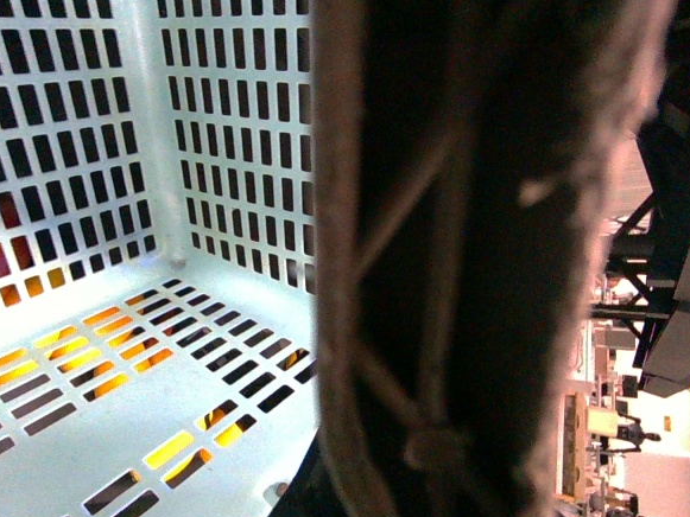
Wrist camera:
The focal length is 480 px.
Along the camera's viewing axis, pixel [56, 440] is 8.9 in out.
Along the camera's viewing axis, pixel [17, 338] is 11.1 in out.
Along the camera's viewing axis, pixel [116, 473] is 8.4 in out.
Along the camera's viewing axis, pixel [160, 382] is 10.3 in out.
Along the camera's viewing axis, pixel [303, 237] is 11.8 in out.
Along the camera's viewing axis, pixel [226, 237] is 13.2 in out.
